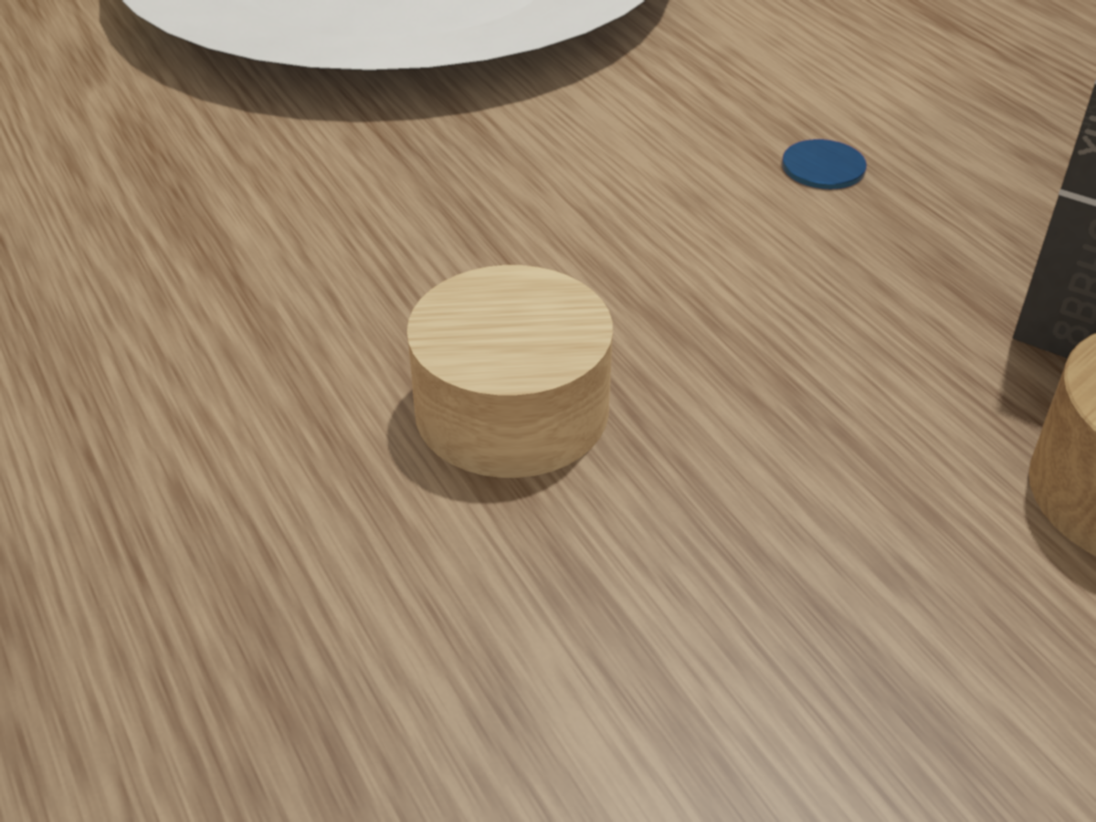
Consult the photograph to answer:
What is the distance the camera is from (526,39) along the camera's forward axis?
342 millimetres

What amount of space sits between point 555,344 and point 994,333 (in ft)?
0.331

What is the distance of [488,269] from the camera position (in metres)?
0.253

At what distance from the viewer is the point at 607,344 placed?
23.6cm

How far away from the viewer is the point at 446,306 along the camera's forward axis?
245 mm

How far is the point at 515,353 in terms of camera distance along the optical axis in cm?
23.5

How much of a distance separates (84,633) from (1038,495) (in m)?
0.171

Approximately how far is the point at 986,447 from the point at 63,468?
0.178 meters

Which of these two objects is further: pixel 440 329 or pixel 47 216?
pixel 47 216

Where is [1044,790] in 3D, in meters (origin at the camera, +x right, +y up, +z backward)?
(0.075, -0.057, -0.192)

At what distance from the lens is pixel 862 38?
37.2cm

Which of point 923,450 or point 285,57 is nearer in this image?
point 923,450

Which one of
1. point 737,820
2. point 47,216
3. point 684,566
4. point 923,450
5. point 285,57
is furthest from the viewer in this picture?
point 285,57

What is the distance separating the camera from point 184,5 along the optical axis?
360 millimetres

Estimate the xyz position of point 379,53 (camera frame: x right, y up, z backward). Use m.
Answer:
(-0.045, 0.095, -0.338)

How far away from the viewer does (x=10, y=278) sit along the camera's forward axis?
11.26 inches
